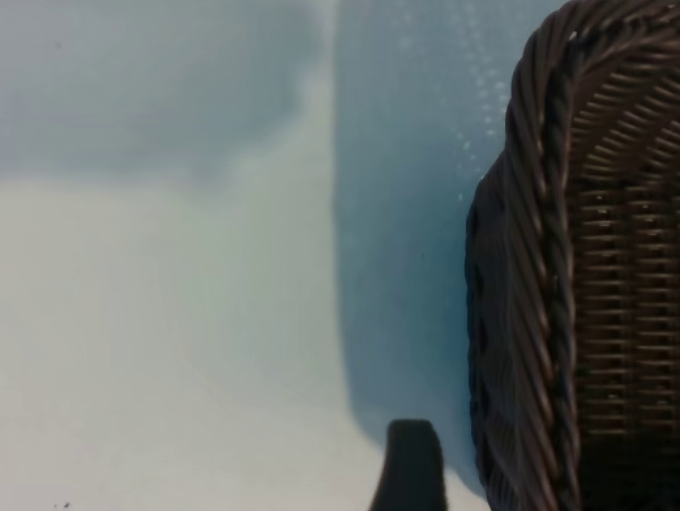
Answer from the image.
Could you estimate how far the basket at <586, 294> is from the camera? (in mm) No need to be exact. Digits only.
240
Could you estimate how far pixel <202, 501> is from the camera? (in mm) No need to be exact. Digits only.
233
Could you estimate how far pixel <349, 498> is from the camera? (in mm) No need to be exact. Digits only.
242
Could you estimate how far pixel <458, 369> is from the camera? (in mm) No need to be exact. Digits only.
247
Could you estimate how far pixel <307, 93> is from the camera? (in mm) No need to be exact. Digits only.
233
